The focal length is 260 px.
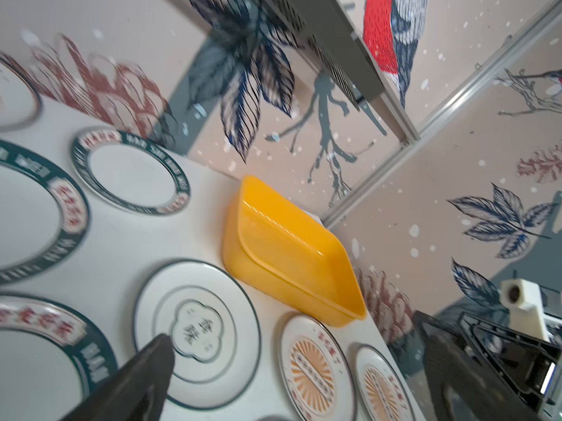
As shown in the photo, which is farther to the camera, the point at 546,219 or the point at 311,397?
the point at 546,219

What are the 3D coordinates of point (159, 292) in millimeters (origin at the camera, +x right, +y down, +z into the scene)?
(-156, 99, 351)

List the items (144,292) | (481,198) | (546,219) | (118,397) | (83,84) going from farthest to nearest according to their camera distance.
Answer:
(481,198), (546,219), (83,84), (144,292), (118,397)

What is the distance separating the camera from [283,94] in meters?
0.587

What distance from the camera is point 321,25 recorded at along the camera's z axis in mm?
340

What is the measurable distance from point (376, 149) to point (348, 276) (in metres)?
0.407

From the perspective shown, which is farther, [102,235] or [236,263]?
[236,263]

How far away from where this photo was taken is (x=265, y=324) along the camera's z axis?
0.443 meters

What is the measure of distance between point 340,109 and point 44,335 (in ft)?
2.178

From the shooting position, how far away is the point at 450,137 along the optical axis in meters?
0.746

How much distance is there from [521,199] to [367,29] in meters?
0.533

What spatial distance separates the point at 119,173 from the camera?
41.8 centimetres

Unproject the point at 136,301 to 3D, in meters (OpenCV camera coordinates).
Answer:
(-0.169, 0.100, 0.320)

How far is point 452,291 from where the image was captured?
0.659 metres

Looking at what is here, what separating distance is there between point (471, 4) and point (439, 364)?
81.5 cm

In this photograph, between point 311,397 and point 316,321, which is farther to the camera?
point 316,321

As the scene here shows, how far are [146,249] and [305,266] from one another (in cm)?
37.4

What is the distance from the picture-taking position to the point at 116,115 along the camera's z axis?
495 mm

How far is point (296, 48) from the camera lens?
0.525 m

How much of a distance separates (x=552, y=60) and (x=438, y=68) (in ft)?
0.906

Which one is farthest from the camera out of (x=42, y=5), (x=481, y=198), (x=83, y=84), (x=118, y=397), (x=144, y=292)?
(x=481, y=198)

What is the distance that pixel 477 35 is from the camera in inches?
24.94

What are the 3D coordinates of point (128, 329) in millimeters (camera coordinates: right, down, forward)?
(-167, 122, 301)
